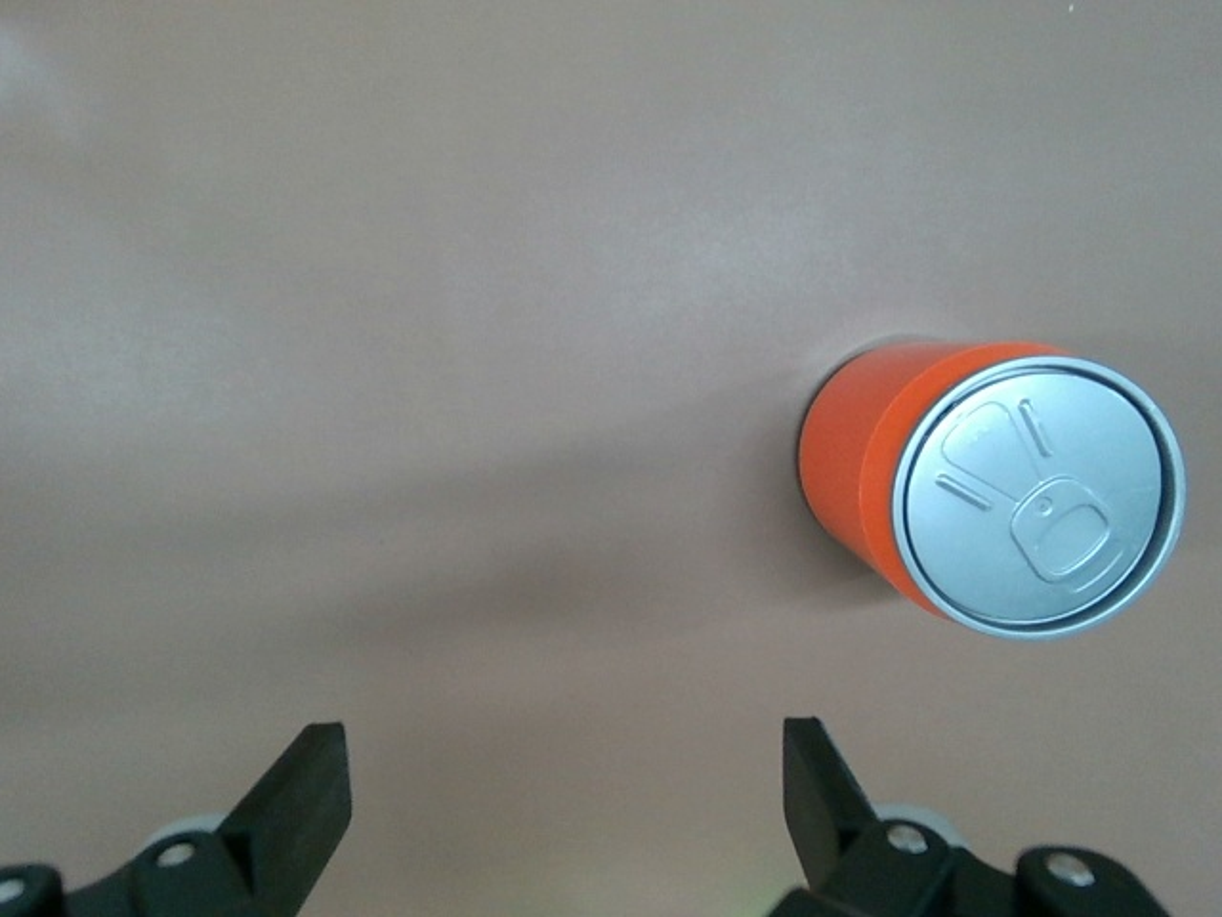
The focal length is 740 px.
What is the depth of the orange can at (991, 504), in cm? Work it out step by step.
Physical span ≈ 16.9 cm
Endpoints: (991, 342), (991, 633)
Span in pixels = 633 - 342 = 291 px
Depth = focal length · physical span / span in pixels = 740 · 16.9 / 291 = 43.0 cm
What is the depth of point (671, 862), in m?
0.684
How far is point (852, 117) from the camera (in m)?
0.577
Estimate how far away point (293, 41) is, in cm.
57.8
